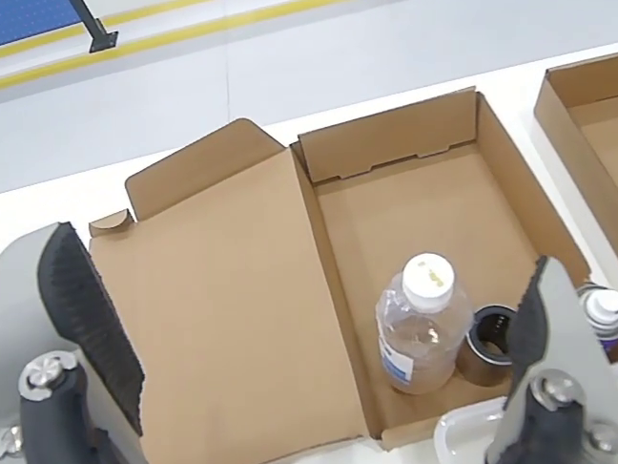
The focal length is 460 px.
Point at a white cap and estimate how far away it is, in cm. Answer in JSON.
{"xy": [429, 279], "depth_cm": 27.1}
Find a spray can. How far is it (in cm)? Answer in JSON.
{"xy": [607, 313], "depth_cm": 31.5}
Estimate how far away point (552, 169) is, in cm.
51.2
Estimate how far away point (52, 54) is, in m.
2.239
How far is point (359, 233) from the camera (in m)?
0.505
